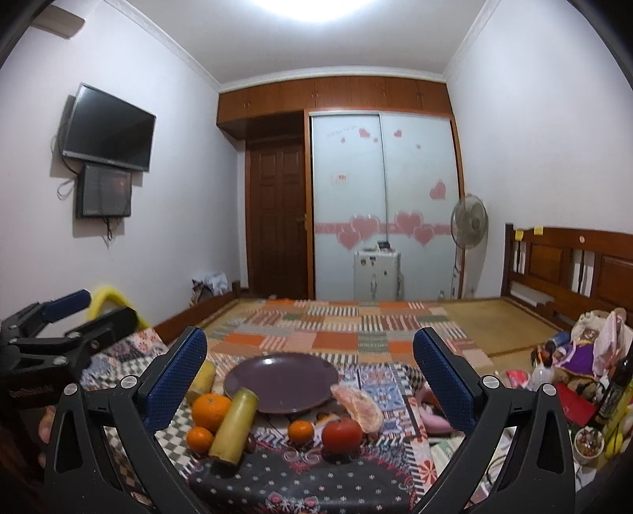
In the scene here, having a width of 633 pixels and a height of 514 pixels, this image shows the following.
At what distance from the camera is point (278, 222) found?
298.7 cm

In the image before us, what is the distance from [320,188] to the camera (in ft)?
7.51

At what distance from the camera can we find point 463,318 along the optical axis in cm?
109.6

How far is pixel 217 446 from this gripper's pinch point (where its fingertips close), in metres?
0.21

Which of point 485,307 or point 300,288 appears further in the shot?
point 300,288

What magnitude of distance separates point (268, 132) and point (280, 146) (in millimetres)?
251

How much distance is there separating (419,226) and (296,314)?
1.53 m

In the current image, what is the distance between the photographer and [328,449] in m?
0.23

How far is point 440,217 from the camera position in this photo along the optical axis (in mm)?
2095

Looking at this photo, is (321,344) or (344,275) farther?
(344,275)

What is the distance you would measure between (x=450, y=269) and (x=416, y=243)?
448 mm

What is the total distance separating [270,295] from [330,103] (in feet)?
7.83

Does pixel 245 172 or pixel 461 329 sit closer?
pixel 461 329

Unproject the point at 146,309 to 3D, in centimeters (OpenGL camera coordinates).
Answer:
(-115.1, -33.2, -143.1)

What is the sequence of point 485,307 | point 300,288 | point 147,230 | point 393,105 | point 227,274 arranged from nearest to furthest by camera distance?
1. point 485,307
2. point 147,230
3. point 393,105
4. point 227,274
5. point 300,288

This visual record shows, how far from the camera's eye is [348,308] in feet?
4.55

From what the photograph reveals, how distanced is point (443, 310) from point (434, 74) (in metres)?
2.50

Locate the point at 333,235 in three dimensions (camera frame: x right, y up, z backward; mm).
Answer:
(230, 261, -2323)

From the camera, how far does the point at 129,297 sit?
4.177 feet

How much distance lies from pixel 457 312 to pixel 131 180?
7.254 feet

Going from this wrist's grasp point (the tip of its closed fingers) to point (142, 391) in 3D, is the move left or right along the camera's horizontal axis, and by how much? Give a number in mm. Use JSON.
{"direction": "left", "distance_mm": 59}

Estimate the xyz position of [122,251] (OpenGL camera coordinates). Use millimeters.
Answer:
(-1190, 71, -1224)

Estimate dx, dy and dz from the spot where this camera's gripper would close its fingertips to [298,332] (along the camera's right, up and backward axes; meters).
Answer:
(-0.050, -0.283, -0.959)

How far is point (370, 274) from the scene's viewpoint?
1916mm

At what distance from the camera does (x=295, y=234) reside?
2.96 metres

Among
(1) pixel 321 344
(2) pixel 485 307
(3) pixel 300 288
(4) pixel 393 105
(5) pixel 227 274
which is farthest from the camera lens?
(3) pixel 300 288

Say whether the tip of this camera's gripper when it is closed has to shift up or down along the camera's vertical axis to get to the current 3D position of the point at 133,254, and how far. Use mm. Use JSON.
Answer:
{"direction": "up", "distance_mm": 93}
